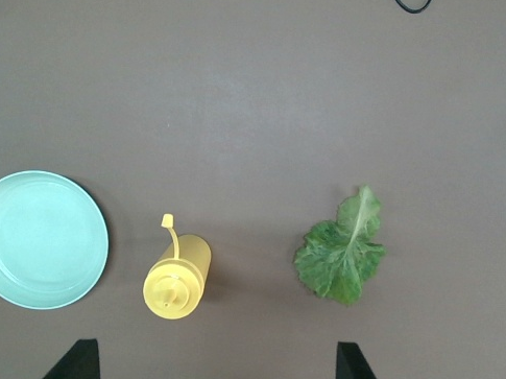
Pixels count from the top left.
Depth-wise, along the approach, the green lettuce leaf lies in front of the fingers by 40.2cm.
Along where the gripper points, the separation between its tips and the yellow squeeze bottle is 24.9cm.
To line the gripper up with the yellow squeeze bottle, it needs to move 6.2cm to the left.
